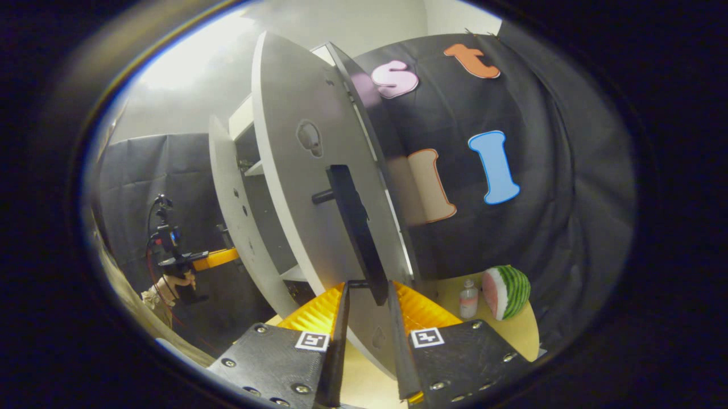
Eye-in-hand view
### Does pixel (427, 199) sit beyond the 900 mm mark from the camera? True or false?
False.

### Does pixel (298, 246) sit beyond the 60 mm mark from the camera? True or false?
True.

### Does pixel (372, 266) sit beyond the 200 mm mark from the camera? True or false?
False.

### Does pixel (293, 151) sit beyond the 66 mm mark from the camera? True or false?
True.

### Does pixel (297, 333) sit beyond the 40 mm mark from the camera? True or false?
True.

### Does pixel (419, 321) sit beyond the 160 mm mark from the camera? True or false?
False.

